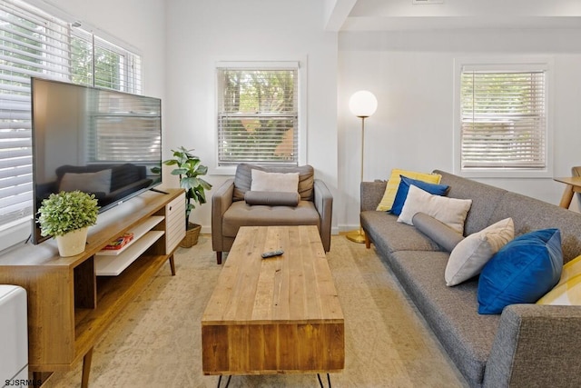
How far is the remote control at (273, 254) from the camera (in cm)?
226.9
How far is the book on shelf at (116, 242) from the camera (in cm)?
228.1
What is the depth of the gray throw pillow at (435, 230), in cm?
269.2
